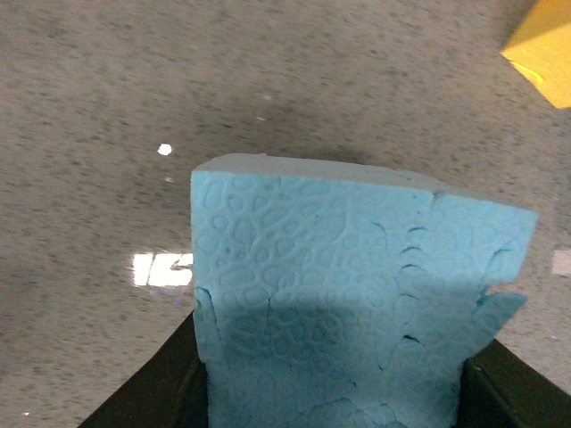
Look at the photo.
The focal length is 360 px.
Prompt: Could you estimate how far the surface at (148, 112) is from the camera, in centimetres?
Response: Around 19.7 centimetres.

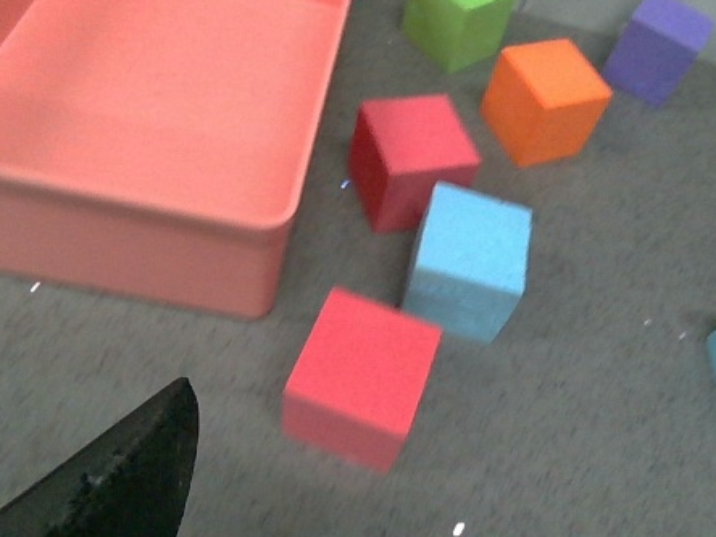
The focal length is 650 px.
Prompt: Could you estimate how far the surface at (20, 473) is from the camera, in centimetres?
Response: Around 30.6 centimetres.

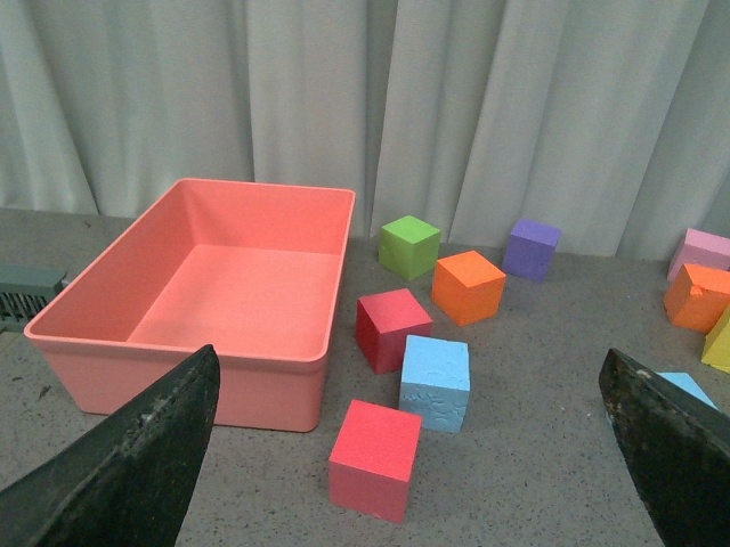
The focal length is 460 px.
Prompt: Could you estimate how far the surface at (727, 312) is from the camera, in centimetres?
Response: Around 51.3 centimetres.

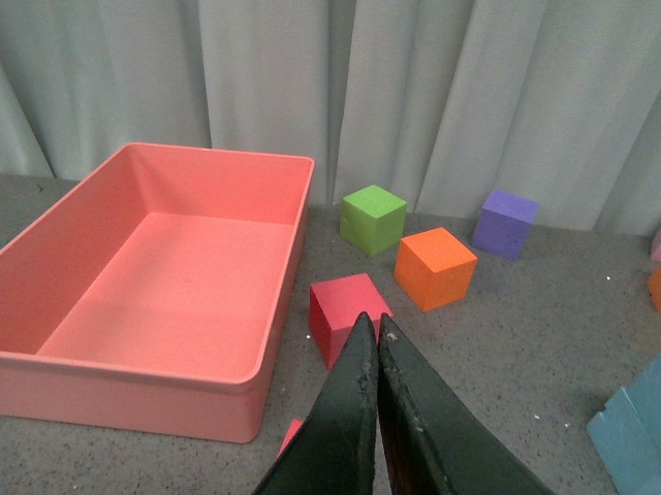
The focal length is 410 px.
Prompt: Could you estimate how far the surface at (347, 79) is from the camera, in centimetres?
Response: Around 53.4 centimetres.

